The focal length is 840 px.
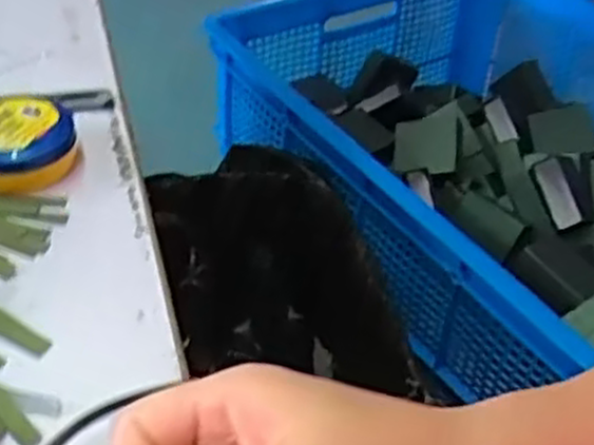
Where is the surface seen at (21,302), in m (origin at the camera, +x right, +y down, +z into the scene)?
(-0.152, 0.044, 0.464)

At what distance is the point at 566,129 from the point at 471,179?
0.21 metres

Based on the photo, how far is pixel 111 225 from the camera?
51.4 cm

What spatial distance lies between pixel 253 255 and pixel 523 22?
0.70 meters

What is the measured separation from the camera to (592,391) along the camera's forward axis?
1.077 feet

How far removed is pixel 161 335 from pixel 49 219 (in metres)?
0.12

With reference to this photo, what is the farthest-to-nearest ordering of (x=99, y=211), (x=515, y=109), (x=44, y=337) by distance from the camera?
1. (x=515, y=109)
2. (x=99, y=211)
3. (x=44, y=337)

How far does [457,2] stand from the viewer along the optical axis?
55.00 inches

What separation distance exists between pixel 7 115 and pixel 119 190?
0.09 m

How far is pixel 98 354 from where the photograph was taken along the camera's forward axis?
43.7 cm

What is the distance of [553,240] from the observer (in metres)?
1.00

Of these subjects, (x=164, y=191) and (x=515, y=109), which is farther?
(x=515, y=109)

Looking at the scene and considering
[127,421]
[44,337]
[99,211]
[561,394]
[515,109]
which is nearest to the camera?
[127,421]

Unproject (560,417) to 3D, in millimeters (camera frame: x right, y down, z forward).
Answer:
(96, 71, 309)

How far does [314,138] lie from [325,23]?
13.67 inches

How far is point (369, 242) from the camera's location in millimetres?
977

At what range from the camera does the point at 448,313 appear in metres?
0.94

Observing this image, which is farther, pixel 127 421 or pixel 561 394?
pixel 561 394

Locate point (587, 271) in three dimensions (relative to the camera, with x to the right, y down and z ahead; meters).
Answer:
(0.330, 0.055, 0.955)

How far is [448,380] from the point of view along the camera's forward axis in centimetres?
96.3

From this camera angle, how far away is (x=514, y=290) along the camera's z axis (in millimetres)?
823

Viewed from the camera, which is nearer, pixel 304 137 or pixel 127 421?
pixel 127 421

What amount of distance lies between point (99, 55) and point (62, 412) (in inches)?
13.35
